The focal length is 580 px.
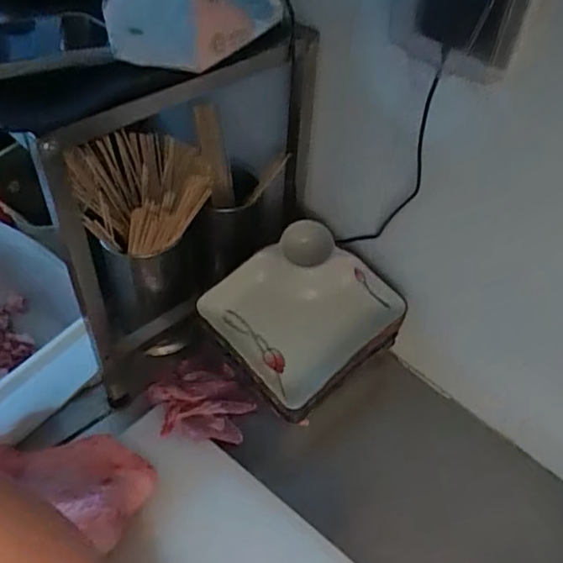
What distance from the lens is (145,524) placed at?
550 mm

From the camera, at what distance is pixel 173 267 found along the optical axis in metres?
0.708

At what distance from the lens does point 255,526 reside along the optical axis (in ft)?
1.862

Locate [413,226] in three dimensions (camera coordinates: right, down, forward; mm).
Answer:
(139, -58, 608)

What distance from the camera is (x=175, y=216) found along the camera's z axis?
0.586 meters

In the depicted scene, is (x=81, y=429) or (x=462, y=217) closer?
(x=462, y=217)

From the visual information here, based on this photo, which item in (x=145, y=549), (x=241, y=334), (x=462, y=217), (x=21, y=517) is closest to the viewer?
(x=21, y=517)

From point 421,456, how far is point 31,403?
17.63 inches

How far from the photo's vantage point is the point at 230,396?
0.663 meters

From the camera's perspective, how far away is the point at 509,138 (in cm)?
50.5

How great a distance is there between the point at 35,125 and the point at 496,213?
431 mm

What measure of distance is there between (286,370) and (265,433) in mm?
101

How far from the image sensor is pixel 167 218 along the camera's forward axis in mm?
581

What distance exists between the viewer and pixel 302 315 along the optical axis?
2.178 feet

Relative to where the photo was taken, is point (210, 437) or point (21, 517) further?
point (210, 437)

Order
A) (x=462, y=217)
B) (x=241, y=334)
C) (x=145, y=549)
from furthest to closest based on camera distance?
(x=241, y=334), (x=462, y=217), (x=145, y=549)

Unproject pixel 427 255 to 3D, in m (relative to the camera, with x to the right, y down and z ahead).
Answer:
(0.161, -0.028, 0.634)

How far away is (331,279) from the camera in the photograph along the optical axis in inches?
25.89

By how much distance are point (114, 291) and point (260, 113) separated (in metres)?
0.273

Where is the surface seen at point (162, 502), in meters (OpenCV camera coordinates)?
(-0.117, 0.218, 0.566)

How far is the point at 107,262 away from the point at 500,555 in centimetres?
55.6

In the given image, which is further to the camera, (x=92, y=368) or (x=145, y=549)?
(x=92, y=368)

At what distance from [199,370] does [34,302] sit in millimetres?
232
